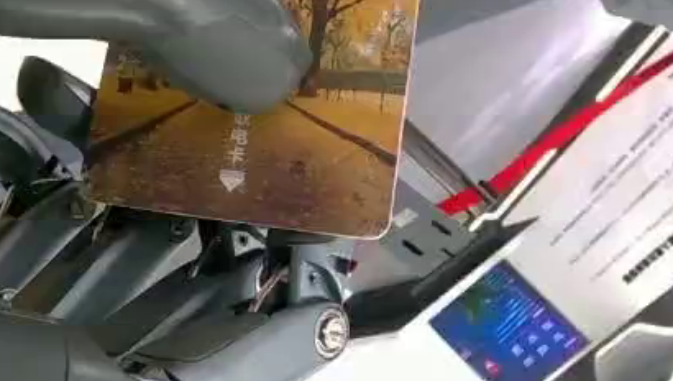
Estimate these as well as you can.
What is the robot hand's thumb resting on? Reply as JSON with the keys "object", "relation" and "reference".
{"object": "robot thumb", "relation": "on", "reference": "printed card"}

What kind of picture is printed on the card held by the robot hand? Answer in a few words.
an autumn park scene with trees

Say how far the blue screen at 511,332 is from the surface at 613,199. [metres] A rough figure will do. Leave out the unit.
2.2

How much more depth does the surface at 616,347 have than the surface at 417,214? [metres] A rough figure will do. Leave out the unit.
7.1

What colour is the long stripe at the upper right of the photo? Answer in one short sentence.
The stripe is red.

